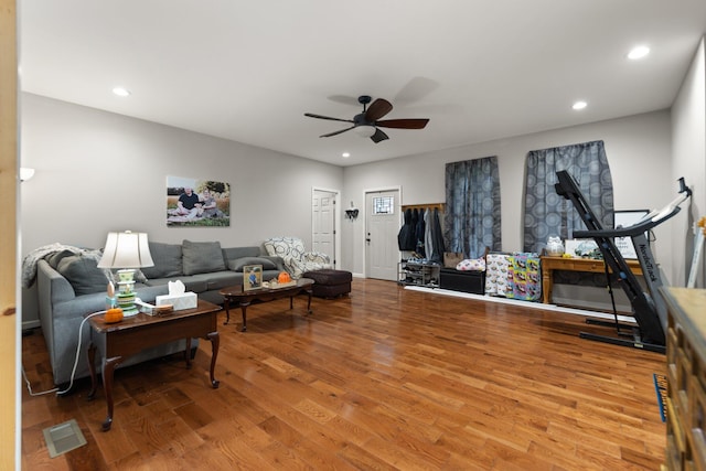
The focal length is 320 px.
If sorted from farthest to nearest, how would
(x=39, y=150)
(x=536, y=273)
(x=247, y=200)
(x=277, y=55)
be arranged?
1. (x=247, y=200)
2. (x=536, y=273)
3. (x=39, y=150)
4. (x=277, y=55)

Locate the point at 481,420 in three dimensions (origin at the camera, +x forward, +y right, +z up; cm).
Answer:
(190, 77, -111)

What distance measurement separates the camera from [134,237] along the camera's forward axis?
2.16 m

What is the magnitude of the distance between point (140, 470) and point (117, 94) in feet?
12.8

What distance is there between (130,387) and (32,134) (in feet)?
11.1

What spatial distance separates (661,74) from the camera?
321 cm

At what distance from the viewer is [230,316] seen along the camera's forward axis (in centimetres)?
425

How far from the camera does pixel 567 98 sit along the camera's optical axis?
149 inches

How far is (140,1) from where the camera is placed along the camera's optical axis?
220cm

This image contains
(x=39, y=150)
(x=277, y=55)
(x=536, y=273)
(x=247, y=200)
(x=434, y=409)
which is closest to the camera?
(x=434, y=409)

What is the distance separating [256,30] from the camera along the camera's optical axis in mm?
2529

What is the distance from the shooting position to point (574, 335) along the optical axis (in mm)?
3402

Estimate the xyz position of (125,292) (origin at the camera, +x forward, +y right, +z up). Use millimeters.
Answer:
(2166, -1557, -392)

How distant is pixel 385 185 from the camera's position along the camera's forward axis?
7027 millimetres

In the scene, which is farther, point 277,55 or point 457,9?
point 277,55

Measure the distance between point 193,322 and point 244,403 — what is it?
25.4 inches

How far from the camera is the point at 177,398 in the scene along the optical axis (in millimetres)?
2139

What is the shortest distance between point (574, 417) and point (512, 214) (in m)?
3.93

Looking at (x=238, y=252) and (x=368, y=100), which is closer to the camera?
(x=368, y=100)

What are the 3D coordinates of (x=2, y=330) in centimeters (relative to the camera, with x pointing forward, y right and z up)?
(69, -76, -21)

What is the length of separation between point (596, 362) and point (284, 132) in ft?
15.9

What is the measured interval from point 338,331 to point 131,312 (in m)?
2.00

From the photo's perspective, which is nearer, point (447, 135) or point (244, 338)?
point (244, 338)
